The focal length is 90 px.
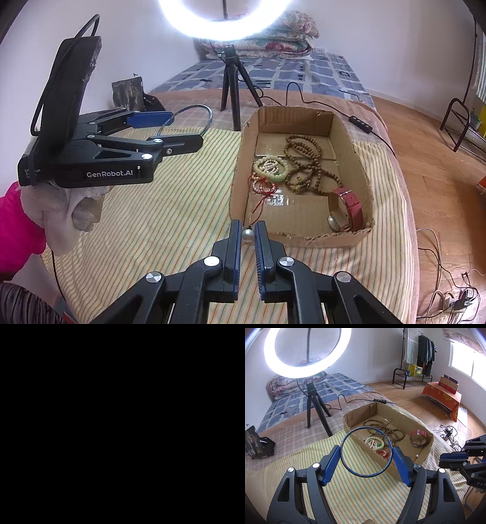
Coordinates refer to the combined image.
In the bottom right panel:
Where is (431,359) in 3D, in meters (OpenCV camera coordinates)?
(1.553, -1.519, 1.382)

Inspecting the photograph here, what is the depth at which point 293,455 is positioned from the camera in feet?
0.77

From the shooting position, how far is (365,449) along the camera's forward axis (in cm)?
24.5

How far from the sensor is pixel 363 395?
1.831 ft

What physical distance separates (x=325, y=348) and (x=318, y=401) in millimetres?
1377

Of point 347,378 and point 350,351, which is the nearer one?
point 347,378

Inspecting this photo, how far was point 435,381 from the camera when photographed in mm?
2053

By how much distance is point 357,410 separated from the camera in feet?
1.08

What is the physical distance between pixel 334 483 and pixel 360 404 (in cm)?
38.4

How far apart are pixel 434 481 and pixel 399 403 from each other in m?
1.24

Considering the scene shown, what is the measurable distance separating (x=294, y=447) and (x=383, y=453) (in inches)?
12.38

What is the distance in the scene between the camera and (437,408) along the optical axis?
45.72 inches

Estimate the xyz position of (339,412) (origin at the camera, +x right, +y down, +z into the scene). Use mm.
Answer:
(-124, -50, 423)

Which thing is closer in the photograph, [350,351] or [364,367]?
[350,351]

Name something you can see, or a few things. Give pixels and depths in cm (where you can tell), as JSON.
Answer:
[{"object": "black bag", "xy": [255, 447]}, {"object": "cardboard box", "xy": [397, 413], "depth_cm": 32.3}, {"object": "dark blue bangle", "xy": [350, 468]}]

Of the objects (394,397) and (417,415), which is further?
(394,397)

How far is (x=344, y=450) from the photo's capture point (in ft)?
0.89

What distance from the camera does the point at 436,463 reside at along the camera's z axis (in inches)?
8.78
